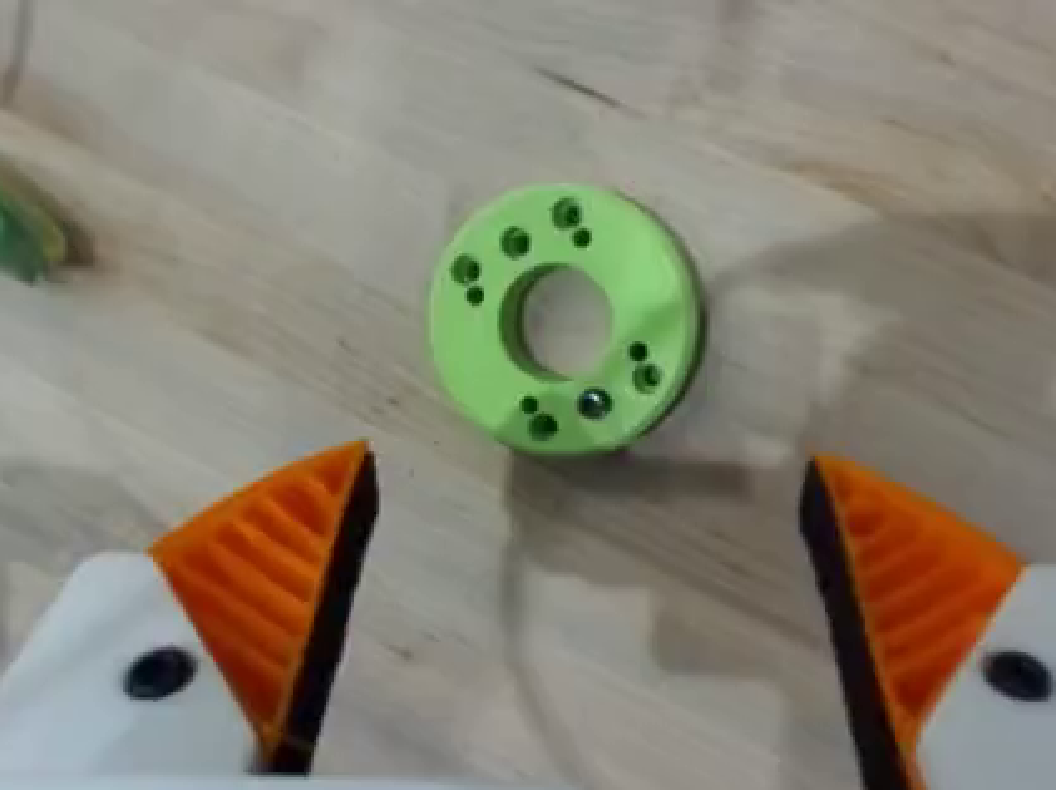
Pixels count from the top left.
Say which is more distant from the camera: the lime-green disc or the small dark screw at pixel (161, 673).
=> Out of the lime-green disc and the small dark screw at pixel (161, 673), the one further from the camera is the lime-green disc.
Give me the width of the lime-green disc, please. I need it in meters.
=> The lime-green disc is approximately 0.087 m in width.
